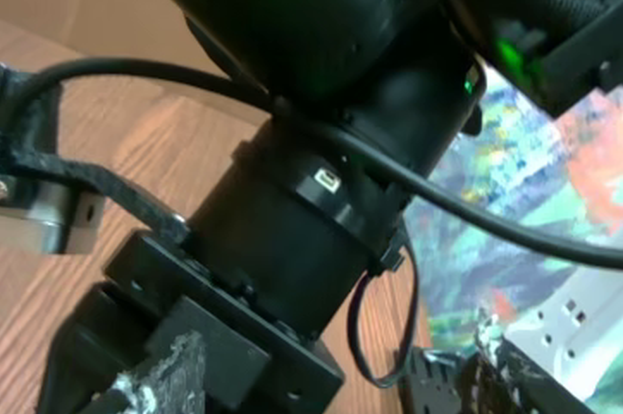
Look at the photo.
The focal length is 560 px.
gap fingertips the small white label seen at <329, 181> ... 76 mm
